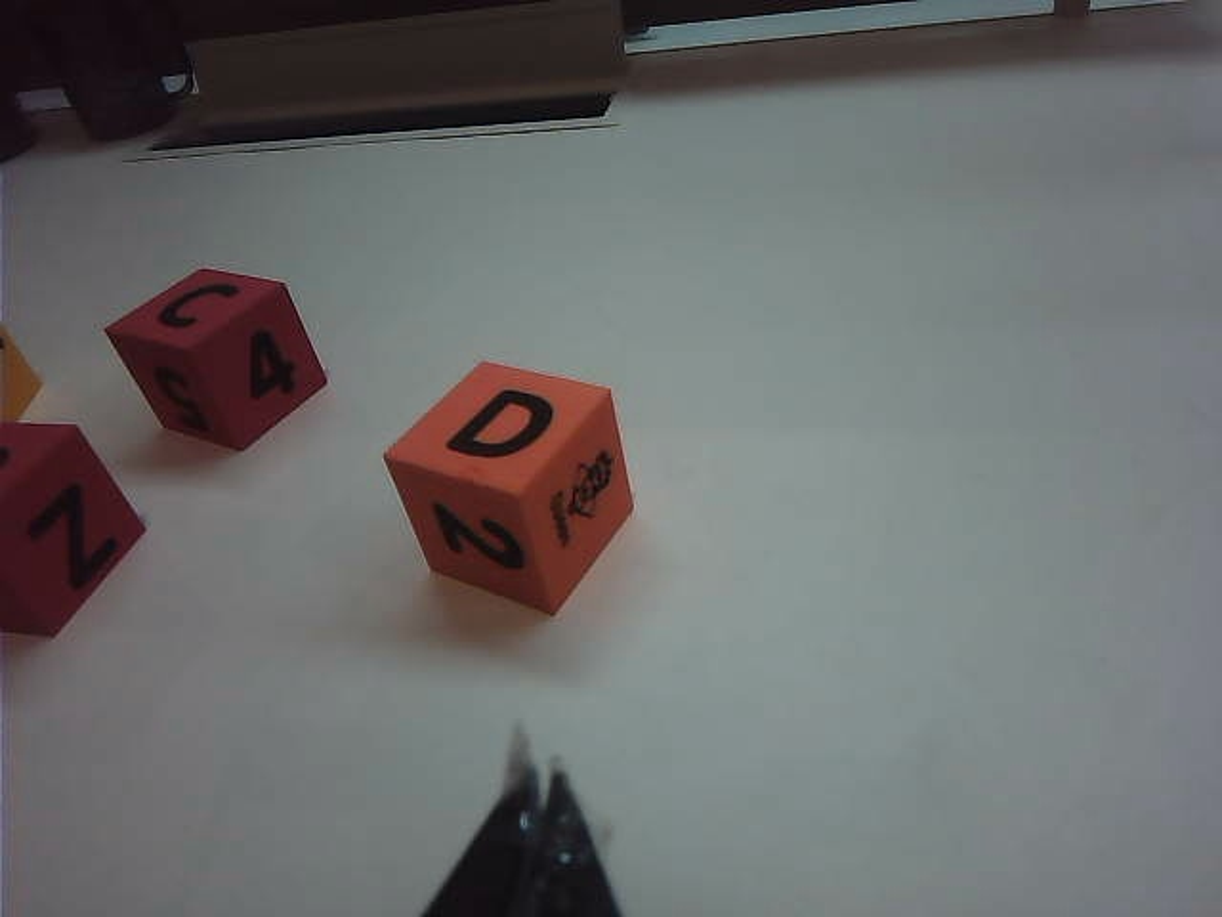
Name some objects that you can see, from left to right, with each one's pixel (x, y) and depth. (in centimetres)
red cube: [65, 524], 29.0 cm
black object: [105, 54], 69.5 cm
red cube: [220, 358], 33.7 cm
orange cube: [514, 484], 23.6 cm

